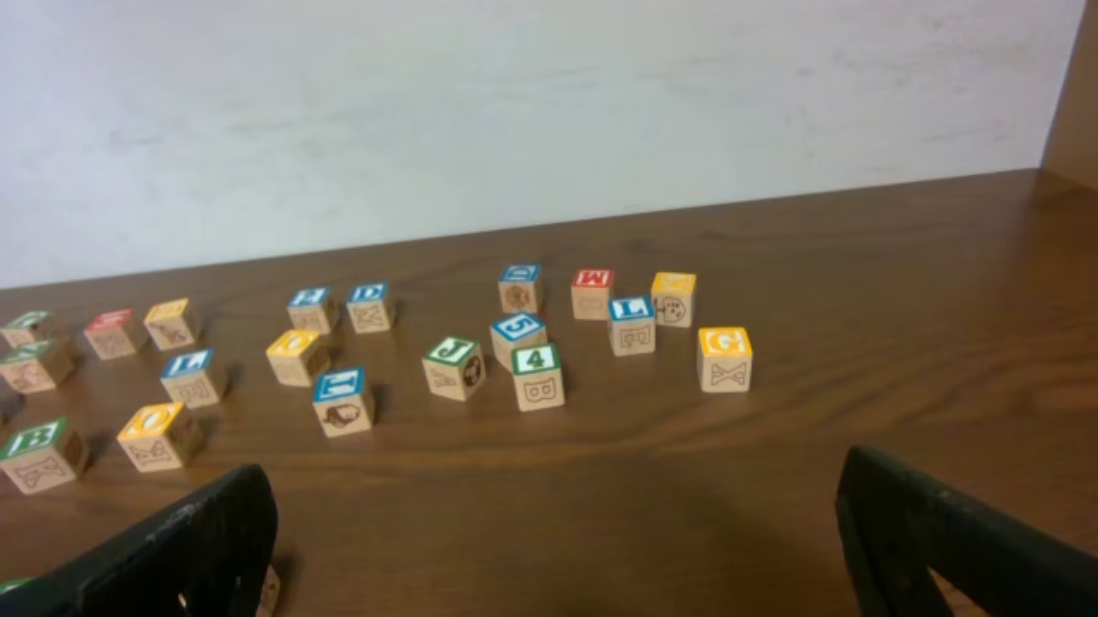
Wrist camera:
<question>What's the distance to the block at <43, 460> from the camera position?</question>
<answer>339 mm.</answer>
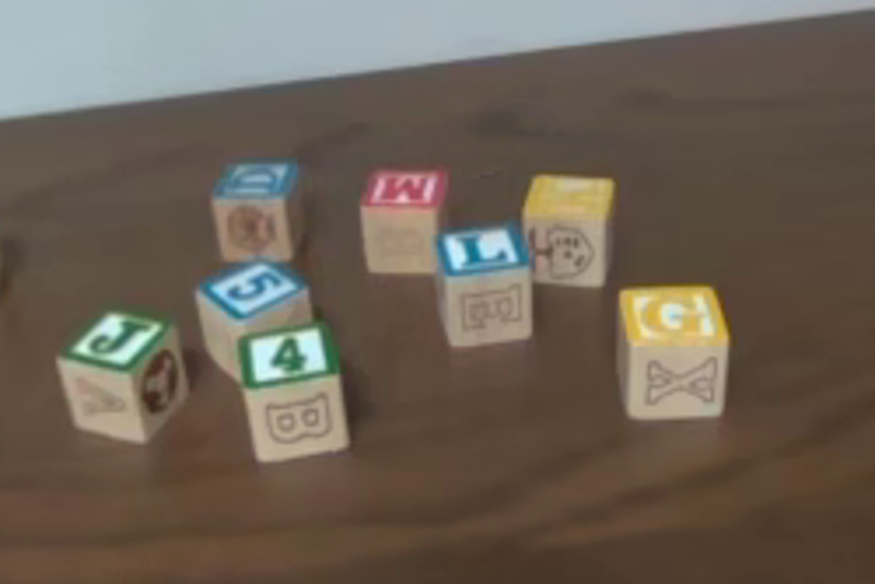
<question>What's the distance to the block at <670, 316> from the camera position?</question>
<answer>354 mm.</answer>
